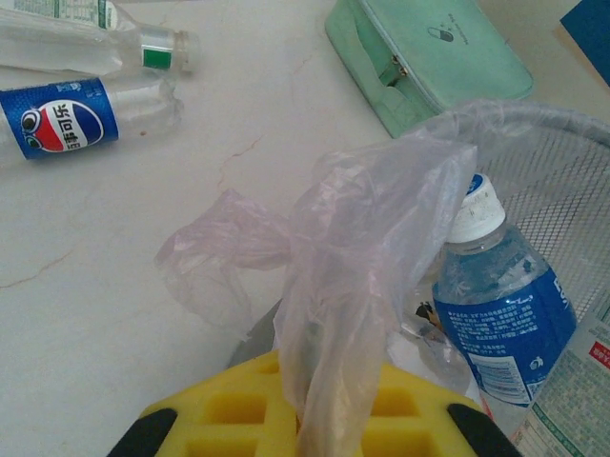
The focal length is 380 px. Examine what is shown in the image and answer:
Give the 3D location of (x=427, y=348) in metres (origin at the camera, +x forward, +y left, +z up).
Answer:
(0.181, -0.059, -0.059)

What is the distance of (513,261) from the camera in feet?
0.56

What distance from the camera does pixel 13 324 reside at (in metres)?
0.29

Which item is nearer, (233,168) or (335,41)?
(233,168)

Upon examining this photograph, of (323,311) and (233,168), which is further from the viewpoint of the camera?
(233,168)

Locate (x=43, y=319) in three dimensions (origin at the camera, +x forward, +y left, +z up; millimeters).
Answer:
(298, 211, -74)

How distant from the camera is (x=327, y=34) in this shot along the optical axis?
0.55 meters

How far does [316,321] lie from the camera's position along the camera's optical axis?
7.2 centimetres

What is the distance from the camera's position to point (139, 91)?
0.35 m

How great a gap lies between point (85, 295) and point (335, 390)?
1.048 ft

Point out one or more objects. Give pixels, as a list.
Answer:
- liner bag (362,248)

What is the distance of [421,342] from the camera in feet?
0.59

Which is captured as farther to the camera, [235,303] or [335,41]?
[335,41]

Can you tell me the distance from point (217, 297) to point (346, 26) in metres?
0.40

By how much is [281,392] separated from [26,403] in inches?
12.00

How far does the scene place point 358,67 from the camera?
0.50m

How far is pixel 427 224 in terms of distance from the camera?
9.5 centimetres

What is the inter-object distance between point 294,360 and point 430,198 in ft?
0.18
